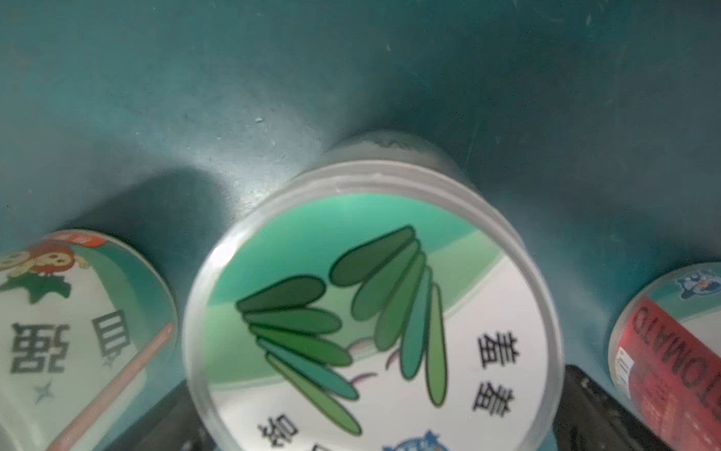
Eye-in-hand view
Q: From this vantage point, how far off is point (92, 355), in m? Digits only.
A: 0.135
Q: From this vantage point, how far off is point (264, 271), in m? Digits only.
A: 0.074
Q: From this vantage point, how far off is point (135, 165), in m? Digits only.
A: 0.164
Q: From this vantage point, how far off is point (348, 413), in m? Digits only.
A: 0.081
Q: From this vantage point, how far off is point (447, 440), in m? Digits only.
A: 0.081
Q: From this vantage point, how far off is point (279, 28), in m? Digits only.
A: 0.140
